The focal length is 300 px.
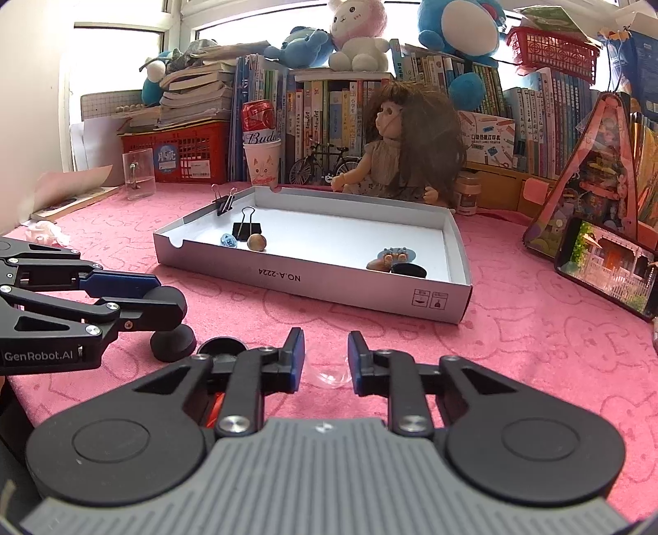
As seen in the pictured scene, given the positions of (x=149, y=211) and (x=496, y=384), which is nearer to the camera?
(x=496, y=384)

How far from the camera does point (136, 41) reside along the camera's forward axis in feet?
2.119

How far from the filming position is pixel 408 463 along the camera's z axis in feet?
0.145

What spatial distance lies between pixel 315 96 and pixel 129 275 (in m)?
0.551

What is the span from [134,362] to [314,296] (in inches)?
5.87

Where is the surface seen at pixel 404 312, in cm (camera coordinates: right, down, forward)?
(6.2, 3.9, 23.1)

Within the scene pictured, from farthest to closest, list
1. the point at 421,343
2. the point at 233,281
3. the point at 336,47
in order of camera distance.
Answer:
1. the point at 336,47
2. the point at 233,281
3. the point at 421,343

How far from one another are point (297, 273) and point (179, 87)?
0.635m

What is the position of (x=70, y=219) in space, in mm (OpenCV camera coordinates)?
(-499, -82, 445)

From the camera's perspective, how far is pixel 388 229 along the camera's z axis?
0.404 m

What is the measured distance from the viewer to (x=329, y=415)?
0.152m

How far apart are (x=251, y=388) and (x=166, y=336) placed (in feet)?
0.450

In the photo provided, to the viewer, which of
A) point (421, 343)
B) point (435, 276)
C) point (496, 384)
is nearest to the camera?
point (496, 384)

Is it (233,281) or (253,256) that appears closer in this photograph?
(253,256)

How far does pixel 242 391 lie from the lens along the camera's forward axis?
0.070 meters

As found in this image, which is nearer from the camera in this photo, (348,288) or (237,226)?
(348,288)

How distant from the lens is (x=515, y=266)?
0.323m

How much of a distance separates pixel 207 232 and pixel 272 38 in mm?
703

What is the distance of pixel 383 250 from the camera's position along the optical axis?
0.344 m

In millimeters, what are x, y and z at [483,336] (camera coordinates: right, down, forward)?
(123, 58, 211)

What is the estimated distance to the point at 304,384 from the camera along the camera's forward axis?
0.563 ft

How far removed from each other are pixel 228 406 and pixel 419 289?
182mm

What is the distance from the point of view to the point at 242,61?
55.0cm
